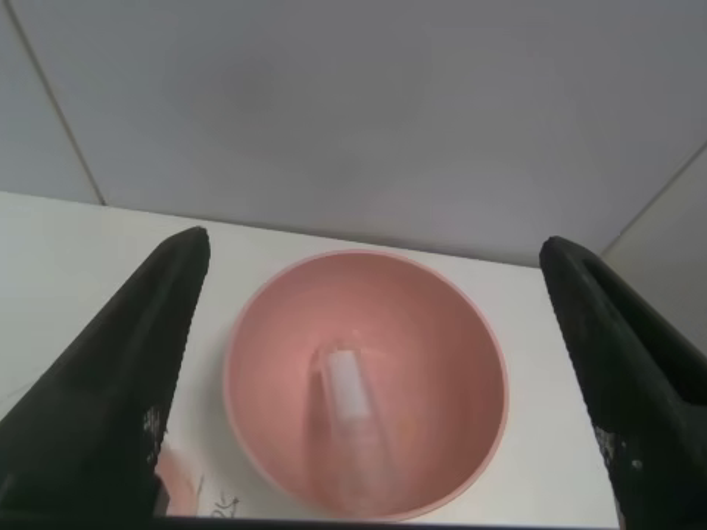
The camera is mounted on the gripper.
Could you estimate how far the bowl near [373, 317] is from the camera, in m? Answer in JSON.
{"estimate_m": 0.315}
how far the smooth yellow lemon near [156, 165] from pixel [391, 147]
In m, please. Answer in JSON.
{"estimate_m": null}
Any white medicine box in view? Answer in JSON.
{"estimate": false}
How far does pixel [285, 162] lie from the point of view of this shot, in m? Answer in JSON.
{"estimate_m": 0.327}
